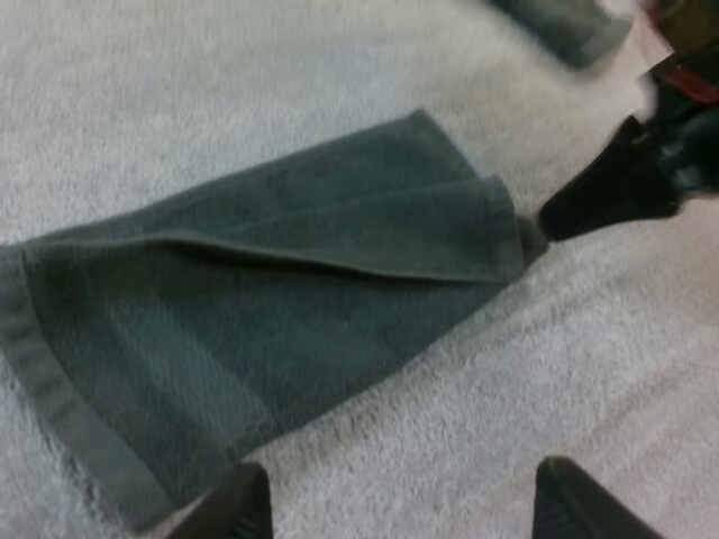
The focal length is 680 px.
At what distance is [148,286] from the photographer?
0.29m

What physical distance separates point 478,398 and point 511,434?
0.03m

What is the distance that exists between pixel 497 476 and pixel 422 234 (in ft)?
0.47

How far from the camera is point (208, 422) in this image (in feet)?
0.99

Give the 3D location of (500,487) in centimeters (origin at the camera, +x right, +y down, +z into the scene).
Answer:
(6.7, 10.9, 36.2)

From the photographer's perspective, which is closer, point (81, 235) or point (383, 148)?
point (81, 235)

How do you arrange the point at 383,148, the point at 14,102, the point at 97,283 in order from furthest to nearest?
the point at 383,148 > the point at 14,102 > the point at 97,283

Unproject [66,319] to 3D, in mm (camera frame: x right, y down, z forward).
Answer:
(-120, 15, 269)

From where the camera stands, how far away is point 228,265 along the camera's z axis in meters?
0.35

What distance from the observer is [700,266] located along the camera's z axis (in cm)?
49.6

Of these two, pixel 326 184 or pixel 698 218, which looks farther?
pixel 698 218

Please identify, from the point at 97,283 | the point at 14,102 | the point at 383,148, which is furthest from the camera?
the point at 383,148

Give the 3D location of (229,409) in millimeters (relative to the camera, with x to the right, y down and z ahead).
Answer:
(-67, 59, 317)

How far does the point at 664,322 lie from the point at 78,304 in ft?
1.19

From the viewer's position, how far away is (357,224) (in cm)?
39.4

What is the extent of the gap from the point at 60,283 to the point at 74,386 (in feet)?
0.14

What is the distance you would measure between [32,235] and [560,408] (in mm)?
295

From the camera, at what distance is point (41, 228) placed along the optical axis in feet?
1.08

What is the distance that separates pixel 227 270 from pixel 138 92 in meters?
0.12

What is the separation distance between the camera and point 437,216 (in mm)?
419

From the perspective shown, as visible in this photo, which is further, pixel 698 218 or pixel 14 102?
pixel 698 218

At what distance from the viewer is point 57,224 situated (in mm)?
334

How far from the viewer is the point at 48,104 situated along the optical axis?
35.9 cm
